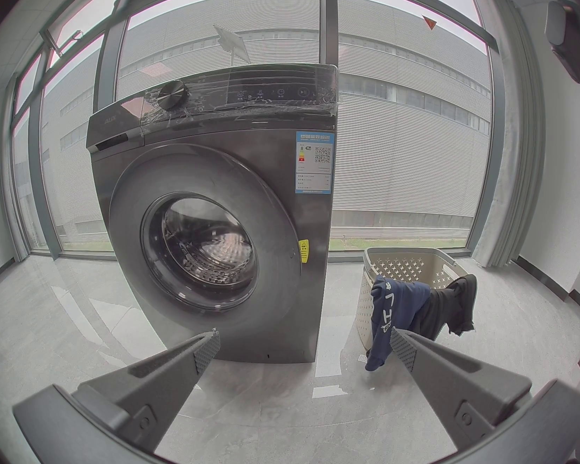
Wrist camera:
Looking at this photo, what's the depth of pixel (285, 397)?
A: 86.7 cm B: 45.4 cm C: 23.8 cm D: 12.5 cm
B

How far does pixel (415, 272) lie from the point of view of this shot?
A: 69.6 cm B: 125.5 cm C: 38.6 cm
A

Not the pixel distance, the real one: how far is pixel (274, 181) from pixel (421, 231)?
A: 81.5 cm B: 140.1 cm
B

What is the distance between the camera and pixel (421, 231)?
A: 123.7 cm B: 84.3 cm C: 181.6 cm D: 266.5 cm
A

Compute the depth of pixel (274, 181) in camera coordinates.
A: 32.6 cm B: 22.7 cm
A

